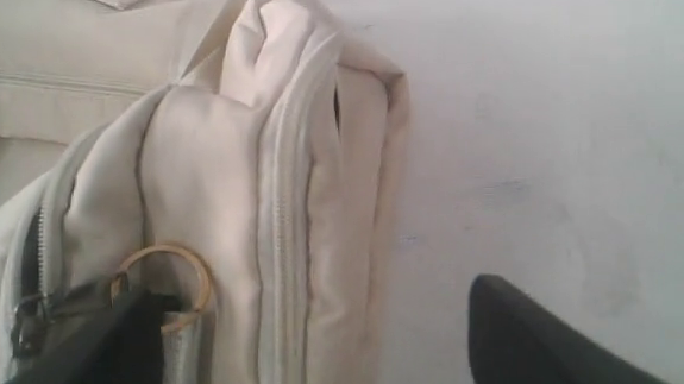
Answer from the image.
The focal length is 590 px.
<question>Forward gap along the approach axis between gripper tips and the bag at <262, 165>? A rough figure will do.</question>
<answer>roughly 7 cm</answer>
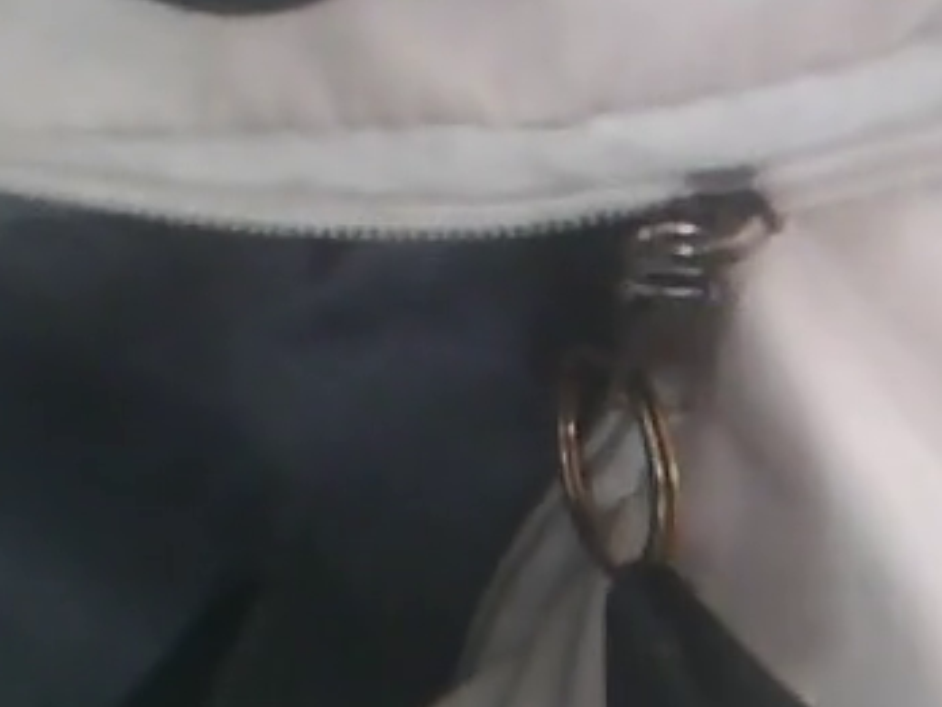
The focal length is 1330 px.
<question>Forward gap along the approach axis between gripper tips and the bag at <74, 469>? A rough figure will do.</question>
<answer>roughly 4 cm</answer>
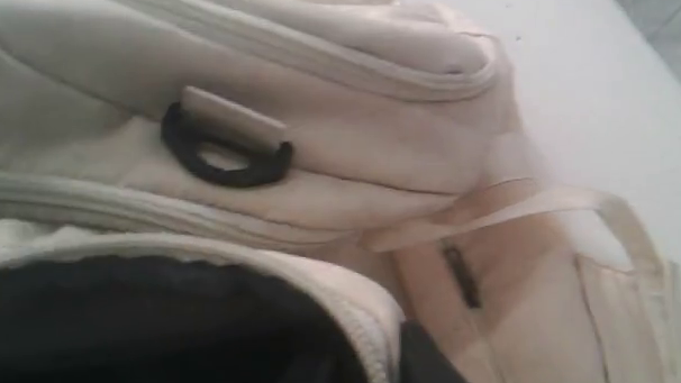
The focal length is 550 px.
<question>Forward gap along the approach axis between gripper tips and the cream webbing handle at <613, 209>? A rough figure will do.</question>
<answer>roughly 21 cm</answer>
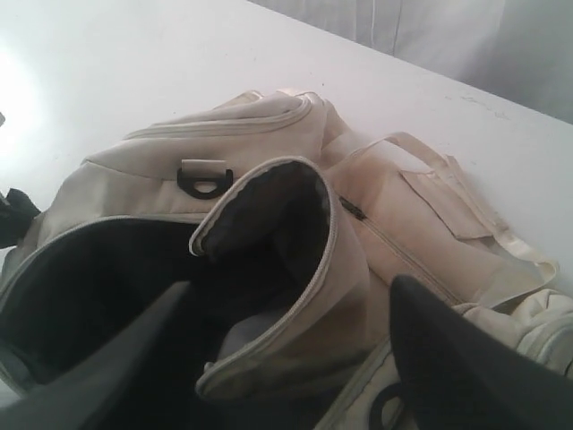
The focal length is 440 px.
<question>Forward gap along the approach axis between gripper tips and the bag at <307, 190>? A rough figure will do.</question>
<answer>roughly 20 cm</answer>
